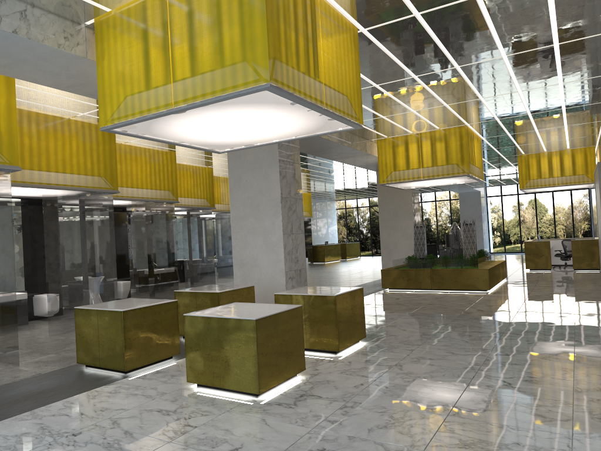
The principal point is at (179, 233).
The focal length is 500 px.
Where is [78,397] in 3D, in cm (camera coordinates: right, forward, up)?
(-152, 757, -249)

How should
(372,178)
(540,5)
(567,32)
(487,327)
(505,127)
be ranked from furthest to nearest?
(372,178) → (505,127) → (487,327) → (567,32) → (540,5)

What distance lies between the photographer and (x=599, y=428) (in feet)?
18.1

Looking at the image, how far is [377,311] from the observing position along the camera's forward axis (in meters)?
14.6

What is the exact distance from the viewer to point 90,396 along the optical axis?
7.61 metres

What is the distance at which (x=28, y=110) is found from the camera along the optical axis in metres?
12.8

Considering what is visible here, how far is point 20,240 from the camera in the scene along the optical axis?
15104 mm

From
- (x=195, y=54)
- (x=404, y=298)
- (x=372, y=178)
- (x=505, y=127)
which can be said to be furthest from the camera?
(x=372, y=178)

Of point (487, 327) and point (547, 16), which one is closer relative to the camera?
point (547, 16)

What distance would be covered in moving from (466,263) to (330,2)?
45.8 feet

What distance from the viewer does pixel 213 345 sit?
7456mm

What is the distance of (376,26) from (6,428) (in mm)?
8752

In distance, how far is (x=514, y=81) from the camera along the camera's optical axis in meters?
12.8

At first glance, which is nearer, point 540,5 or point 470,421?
point 470,421

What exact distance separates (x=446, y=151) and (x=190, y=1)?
14559 millimetres

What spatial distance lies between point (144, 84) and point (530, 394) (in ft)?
22.4

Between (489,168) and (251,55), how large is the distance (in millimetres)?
30200

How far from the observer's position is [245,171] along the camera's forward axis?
14.1m

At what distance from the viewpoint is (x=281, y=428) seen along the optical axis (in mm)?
5965

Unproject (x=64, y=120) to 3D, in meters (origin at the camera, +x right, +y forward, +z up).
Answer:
(-3.11, 13.65, 3.06)

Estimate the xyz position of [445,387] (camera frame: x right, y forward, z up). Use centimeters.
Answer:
(382, 720, -222)

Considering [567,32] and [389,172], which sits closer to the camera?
[567,32]

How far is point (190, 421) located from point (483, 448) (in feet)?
10.6
